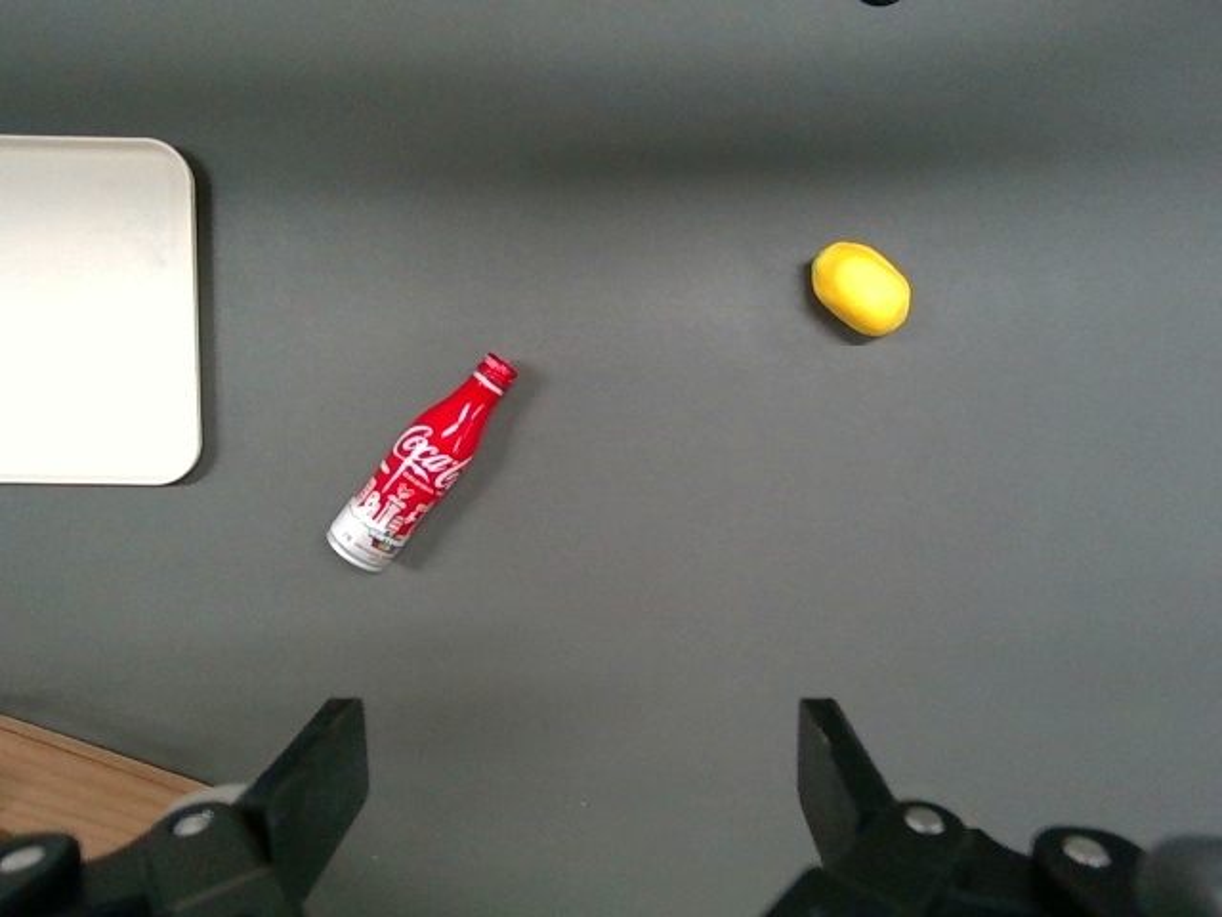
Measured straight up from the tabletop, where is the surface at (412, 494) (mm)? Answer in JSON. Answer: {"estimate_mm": 33}
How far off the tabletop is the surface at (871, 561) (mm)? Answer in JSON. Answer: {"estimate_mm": 0}
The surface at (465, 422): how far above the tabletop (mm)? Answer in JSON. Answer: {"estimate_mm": 30}
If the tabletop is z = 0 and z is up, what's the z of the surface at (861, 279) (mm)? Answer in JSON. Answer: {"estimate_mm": 43}
